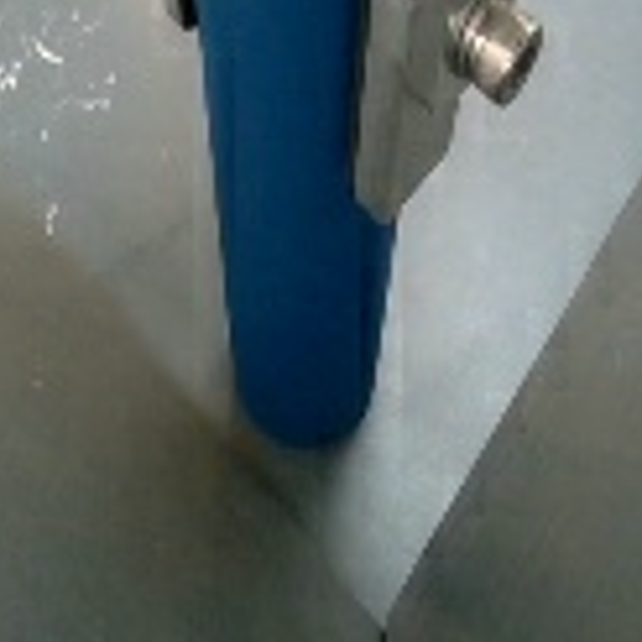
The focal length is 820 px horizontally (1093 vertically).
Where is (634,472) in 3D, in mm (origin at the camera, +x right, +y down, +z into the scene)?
(64, 23, 174)

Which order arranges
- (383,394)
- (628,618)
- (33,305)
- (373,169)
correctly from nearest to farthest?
1. (373,169)
2. (628,618)
3. (33,305)
4. (383,394)

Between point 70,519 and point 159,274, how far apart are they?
89 mm

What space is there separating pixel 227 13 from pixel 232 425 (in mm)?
114

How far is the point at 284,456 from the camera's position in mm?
218

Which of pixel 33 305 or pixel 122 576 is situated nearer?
pixel 122 576

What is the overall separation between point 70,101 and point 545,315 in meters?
0.158

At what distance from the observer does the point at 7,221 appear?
0.734 ft

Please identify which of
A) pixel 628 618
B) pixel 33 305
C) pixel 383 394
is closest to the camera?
pixel 628 618

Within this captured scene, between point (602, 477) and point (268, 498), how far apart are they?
8.0 cm

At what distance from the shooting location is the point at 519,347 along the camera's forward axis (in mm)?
233

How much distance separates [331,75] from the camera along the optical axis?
0.414 feet

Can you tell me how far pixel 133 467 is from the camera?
18.1cm

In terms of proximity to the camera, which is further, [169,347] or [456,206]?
[456,206]

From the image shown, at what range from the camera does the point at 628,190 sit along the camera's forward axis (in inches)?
10.02

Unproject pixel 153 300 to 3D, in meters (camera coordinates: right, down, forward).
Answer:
(-0.049, -0.005, 0.235)

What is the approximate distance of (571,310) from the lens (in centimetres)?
23.0

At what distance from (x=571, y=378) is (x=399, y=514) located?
1.97 inches

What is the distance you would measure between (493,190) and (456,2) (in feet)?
0.478

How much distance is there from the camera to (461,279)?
241mm

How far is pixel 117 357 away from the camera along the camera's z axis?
0.208m

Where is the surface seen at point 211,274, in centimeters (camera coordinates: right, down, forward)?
(-3.2, -1.1, 23.9)

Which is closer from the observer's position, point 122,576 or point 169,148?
point 122,576
